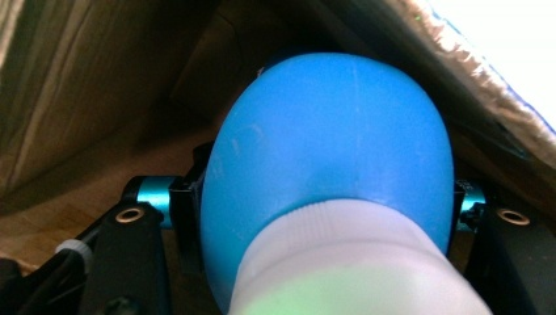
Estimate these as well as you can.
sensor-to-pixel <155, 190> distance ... 83 millimeters
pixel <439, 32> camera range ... 45 millimeters
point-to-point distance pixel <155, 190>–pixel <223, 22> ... 150 millimeters
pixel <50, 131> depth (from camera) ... 78 millimeters
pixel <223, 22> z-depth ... 194 millimeters
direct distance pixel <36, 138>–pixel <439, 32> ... 94 millimeters
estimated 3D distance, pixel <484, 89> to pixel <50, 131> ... 103 millimeters
